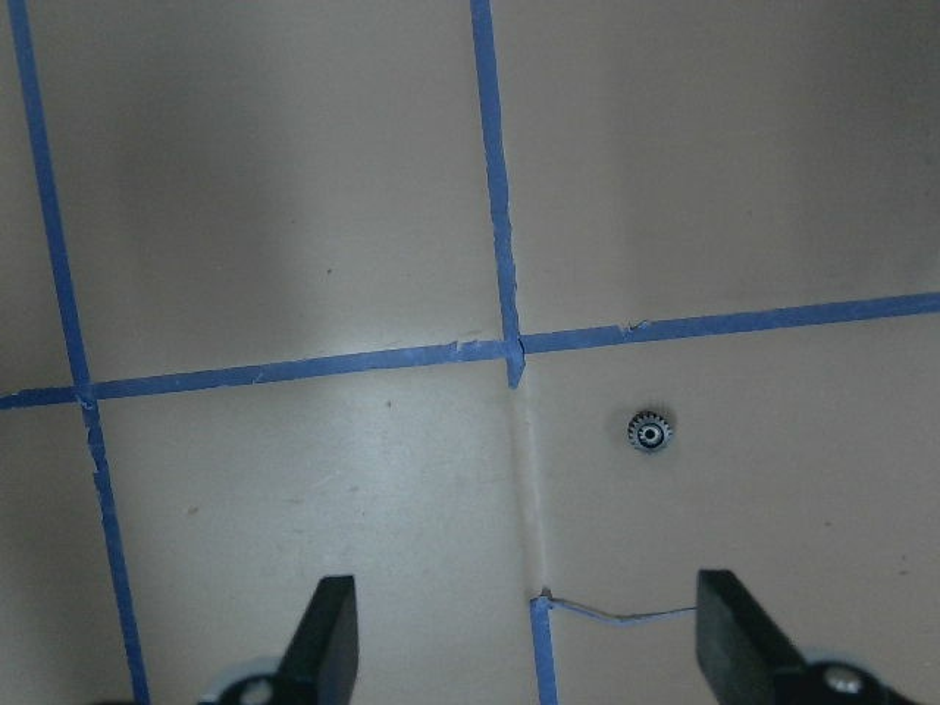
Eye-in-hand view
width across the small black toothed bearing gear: 2 cm
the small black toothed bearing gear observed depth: 36 cm
